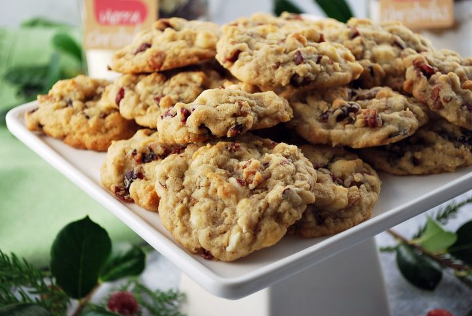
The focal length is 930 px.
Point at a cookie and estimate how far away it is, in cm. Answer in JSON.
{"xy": [233, 195], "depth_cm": 40.5}
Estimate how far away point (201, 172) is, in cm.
41.6
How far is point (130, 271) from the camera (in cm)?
55.0
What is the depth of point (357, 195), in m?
0.420
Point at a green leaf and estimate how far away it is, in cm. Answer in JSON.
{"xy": [79, 256], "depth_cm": 50.7}
